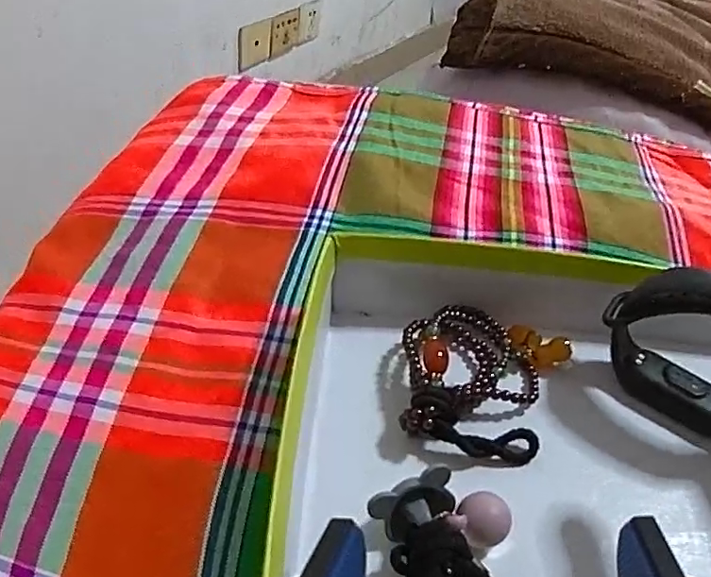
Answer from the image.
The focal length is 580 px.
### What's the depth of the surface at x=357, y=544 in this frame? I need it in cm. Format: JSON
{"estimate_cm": 10.9}

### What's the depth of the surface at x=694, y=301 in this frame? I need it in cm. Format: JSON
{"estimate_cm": 15.1}

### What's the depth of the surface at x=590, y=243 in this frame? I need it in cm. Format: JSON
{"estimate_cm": 23.4}

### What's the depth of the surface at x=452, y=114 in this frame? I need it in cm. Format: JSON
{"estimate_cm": 31.2}

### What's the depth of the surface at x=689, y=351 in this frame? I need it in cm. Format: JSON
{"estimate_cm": 19.6}

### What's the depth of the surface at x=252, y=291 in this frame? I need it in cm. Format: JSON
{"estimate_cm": 21.4}

